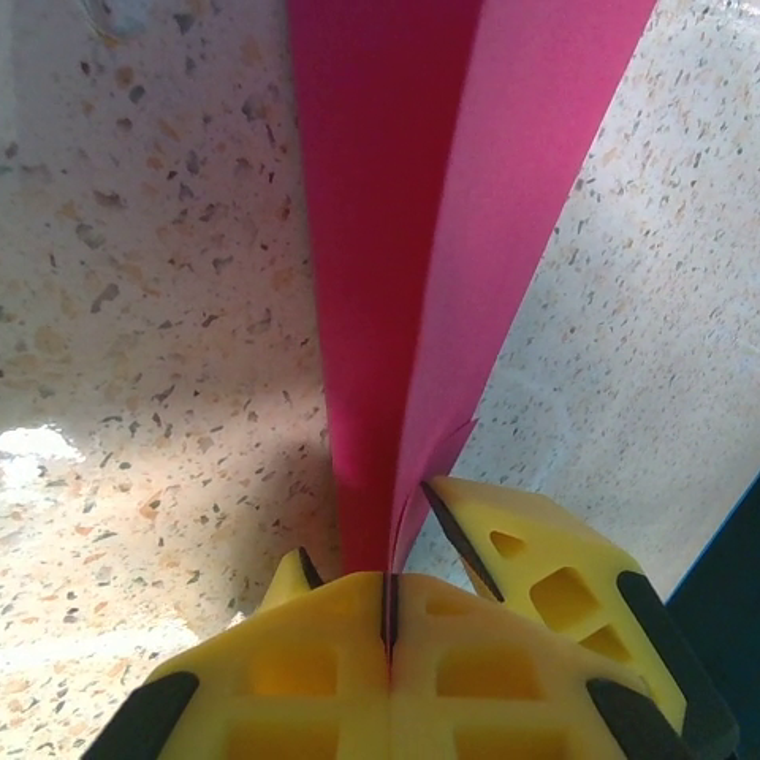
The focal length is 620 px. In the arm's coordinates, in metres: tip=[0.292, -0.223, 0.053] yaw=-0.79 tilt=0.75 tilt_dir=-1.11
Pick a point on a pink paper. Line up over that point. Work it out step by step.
Pink paper: at (452, 114)
Spot straight below the gripper: (242, 448)
Gap right in the image: about 0.037 m
Gap up in the image: about 0.057 m
Image right, in the arm's axes = (cos(yaw), sin(yaw)) = (cos(-0.79), sin(-0.79)) = (0.704, -0.710)
Image up, in the arm's axes = (-sin(yaw), cos(yaw)) = (0.710, 0.704)
Move = gap right * image right + gap up * image up = 0.037 * (0.704, -0.710) + 0.057 * (0.710, 0.704) = (0.067, 0.014) m
New position = tip + move = (0.292, -0.223) + (0.067, 0.014) = (0.359, -0.209) m
Length of the move = sqrt(0.067^2 + 0.014^2) = 0.068 m
Lined up already (within 0.02 m)? 0.068 >= 0.02, so no
